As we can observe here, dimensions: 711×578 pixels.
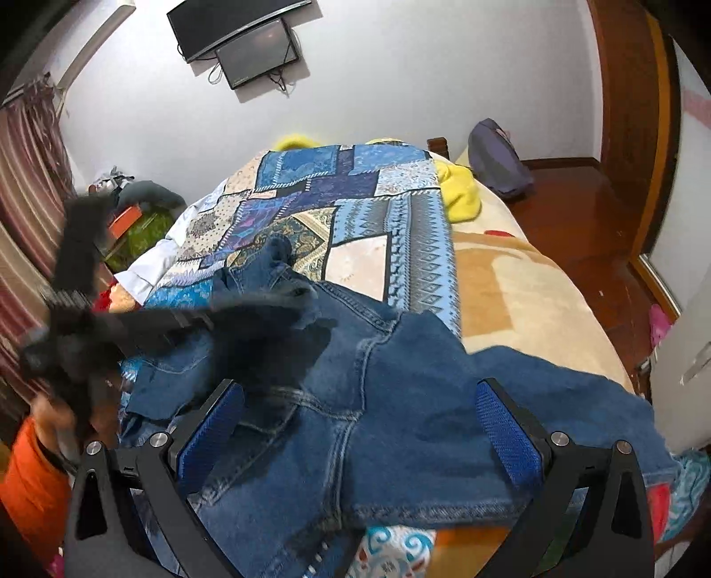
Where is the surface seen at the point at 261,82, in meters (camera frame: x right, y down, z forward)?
(-0.523, -1.174, 1.063)

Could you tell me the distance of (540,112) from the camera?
1130 millimetres

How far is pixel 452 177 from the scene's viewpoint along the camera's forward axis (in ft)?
1.562

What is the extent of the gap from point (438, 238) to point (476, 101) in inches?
57.76

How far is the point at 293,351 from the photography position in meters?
0.260

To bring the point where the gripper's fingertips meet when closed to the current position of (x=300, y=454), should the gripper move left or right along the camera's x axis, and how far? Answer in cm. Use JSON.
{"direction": "left", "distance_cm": 4.6}

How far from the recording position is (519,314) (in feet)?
0.763

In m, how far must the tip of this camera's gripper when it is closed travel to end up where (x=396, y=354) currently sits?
0.107

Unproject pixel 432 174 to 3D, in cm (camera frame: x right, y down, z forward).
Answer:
(14.2, -23.9, 47.2)

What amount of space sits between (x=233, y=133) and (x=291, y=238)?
1.347 metres

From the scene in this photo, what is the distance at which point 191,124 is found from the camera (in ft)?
3.809

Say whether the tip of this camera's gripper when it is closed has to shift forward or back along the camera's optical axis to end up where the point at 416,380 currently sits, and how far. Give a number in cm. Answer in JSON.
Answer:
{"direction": "forward", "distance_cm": 7.2}

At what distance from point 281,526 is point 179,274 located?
0.650 meters

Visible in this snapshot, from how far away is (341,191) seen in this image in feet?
1.754

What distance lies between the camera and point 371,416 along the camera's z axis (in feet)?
0.645

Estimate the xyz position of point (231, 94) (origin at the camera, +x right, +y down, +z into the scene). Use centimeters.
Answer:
(-70.7, -114.8, 107.8)

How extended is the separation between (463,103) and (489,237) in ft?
4.568

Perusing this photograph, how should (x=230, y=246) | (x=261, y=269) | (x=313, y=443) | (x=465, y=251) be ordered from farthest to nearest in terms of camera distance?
(x=230, y=246) → (x=261, y=269) → (x=465, y=251) → (x=313, y=443)

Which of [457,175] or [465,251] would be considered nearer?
[465,251]

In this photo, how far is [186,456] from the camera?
6.1 centimetres

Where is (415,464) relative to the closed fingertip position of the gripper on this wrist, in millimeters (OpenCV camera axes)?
(37, 73, 26)

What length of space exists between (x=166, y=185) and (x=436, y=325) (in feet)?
6.510

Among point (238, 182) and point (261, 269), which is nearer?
point (261, 269)

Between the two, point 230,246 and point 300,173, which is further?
point 300,173

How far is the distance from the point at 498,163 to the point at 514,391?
1449mm

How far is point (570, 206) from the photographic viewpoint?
3.658ft

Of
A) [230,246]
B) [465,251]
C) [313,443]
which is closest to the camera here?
[313,443]
